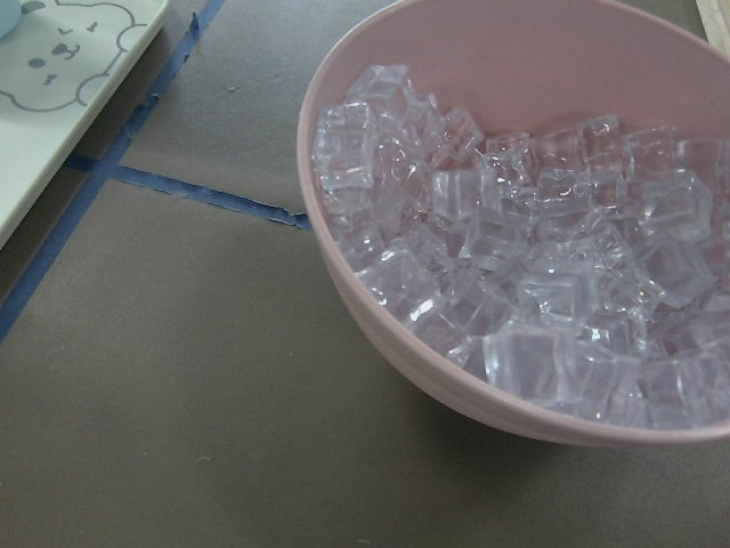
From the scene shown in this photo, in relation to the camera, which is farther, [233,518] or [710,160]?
[710,160]

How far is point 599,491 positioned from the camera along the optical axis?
0.742 feet

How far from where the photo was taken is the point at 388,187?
8.64 inches

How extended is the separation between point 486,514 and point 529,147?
16.5 cm

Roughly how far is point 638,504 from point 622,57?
0.660ft

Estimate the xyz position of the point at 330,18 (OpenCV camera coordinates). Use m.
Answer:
(-0.024, -0.179, 0.367)

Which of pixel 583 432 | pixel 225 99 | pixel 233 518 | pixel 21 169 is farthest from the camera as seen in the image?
pixel 225 99

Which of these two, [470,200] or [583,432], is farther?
[470,200]

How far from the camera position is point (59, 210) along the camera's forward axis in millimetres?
269

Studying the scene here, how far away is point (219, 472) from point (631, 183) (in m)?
0.218

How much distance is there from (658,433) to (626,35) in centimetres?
19.0

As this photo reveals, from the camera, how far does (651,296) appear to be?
0.686ft

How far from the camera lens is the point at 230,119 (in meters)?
0.311

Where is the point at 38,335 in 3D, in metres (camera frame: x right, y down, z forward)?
(-0.146, 0.026, 0.236)

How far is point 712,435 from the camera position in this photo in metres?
0.142

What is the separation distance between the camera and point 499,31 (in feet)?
0.814

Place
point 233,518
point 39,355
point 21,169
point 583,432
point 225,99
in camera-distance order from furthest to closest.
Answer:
point 225,99 → point 21,169 → point 39,355 → point 233,518 → point 583,432

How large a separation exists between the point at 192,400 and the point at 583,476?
0.172 metres

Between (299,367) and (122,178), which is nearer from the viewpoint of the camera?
(299,367)

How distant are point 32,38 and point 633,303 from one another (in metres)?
0.370

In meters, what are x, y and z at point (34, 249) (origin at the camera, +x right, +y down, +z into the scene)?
(-0.160, -0.013, 0.256)

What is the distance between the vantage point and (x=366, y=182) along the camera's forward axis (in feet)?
0.665

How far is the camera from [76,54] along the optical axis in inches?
12.77
